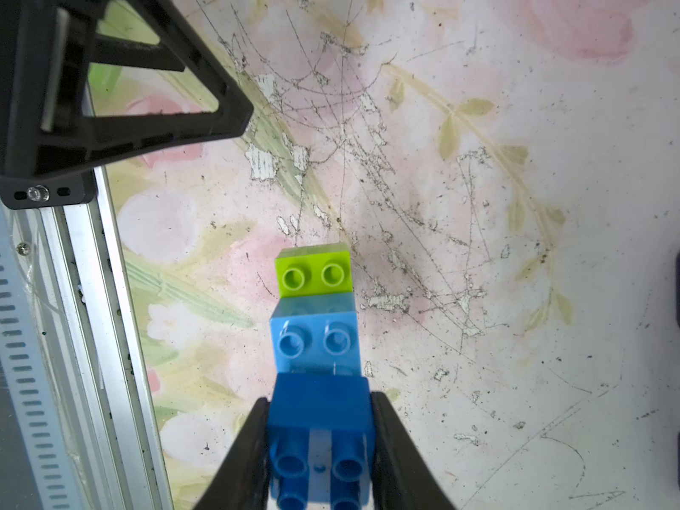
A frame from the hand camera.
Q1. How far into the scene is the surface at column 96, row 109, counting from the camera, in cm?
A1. I'd say 20.2 centimetres.

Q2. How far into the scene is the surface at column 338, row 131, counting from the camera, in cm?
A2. I'd say 21.7 centimetres.

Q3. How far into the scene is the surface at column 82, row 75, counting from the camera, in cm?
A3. I'd say 7.0 centimetres.

